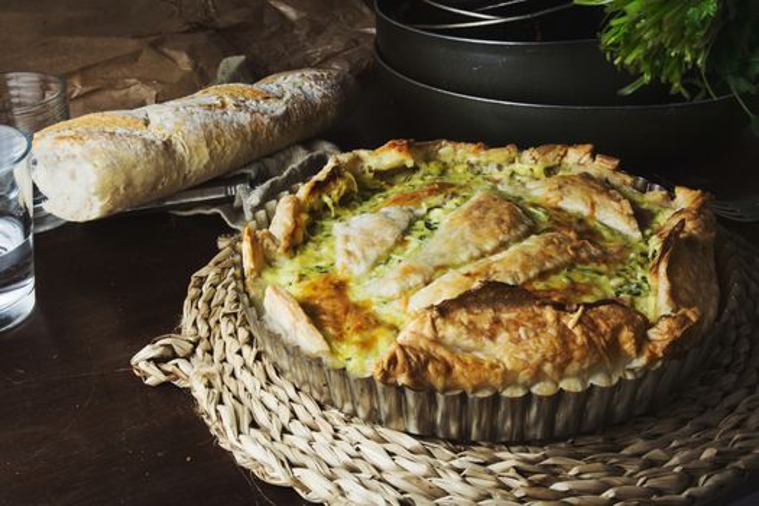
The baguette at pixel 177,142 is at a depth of 100.8 cm.
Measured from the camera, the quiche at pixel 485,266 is 80.9 cm away.
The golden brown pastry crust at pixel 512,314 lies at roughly 76.3 cm from the camera.
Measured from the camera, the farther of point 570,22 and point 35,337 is point 570,22.
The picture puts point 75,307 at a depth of 92.1 cm.
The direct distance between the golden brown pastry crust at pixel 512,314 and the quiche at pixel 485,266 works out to 5.3 cm.
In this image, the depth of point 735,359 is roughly 82.5 cm.
